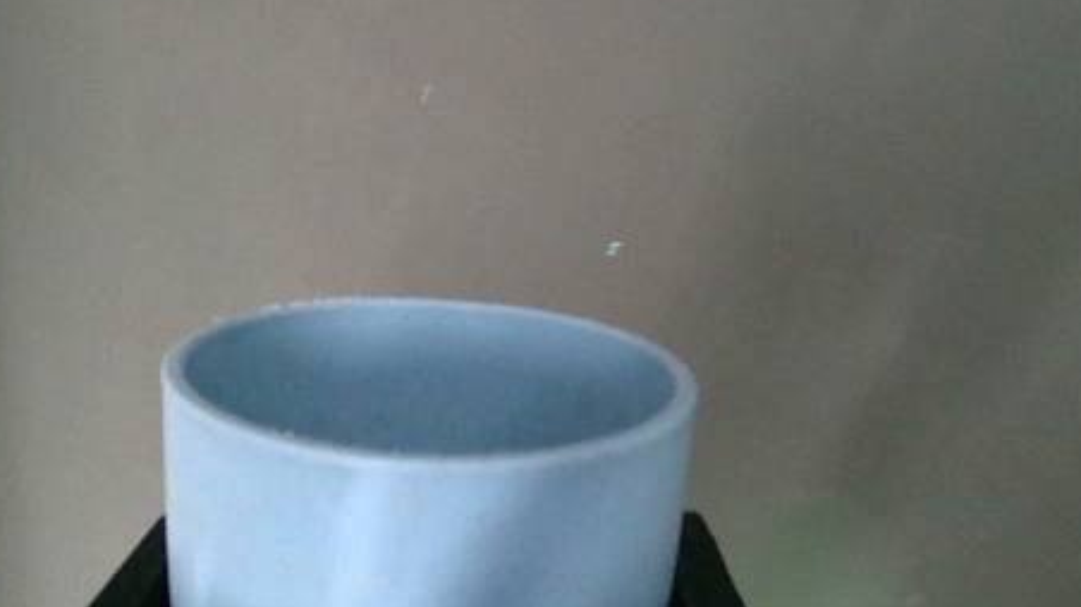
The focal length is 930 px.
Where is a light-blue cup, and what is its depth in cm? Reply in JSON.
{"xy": [426, 493], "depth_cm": 9.9}
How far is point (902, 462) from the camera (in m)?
0.674
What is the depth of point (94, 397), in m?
0.781
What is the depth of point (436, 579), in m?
0.101
